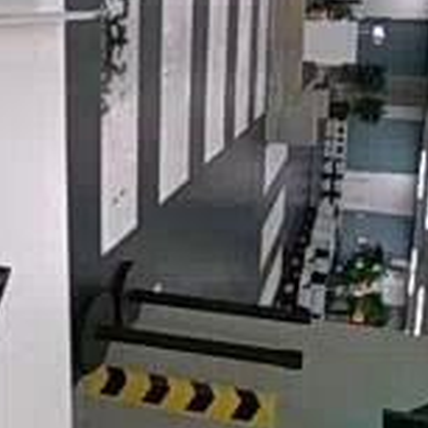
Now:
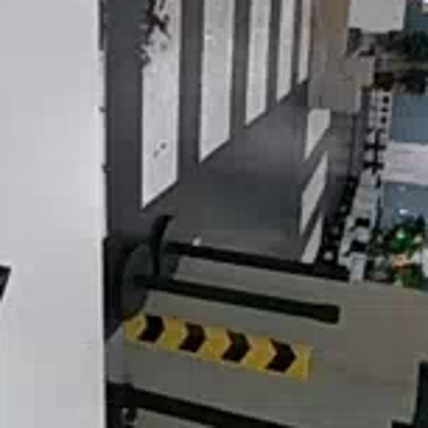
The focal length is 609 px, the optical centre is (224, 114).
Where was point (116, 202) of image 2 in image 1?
[77, 249]
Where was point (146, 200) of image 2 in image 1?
[107, 246]
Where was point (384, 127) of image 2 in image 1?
[340, 156]
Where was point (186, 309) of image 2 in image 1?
[148, 359]
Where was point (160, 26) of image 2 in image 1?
[119, 74]
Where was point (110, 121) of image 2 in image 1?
[71, 172]
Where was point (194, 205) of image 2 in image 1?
[154, 250]
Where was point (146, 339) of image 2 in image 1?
[108, 393]
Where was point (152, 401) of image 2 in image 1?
out of view
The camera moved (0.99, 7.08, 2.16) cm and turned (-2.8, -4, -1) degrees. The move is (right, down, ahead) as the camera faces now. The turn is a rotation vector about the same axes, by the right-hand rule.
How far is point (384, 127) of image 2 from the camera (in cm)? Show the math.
Match in image 1: (340, 156)
Lens distortion: small
Corrected for the turn = (340, 156) rotated by (2.8, 4, 1) degrees = (384, 129)
Parallax in y = 129 − 127 = 2 px, too small to triangulate
Depth by eye ≈ 1336.5 cm
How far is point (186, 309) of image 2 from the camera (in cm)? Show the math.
Match in image 1: (148, 359)
Lens distortion: small
Corrected for the turn = (148, 359) rotated by (2.8, 4, 1) degrees = (188, 323)
Parallax in y = 323 − 309 = 14 px
Pixels from centre = 323 − 114 = 209 px
Depth = (focal length × move down − pixels from centre × move ahead) ÷ parallax = (609 × 7.08 − 209 × 2.16) ÷ 14 = (4311.72 − 451.44) ÷ 14 = 3860.28 ÷ 14 = 275.7 cm
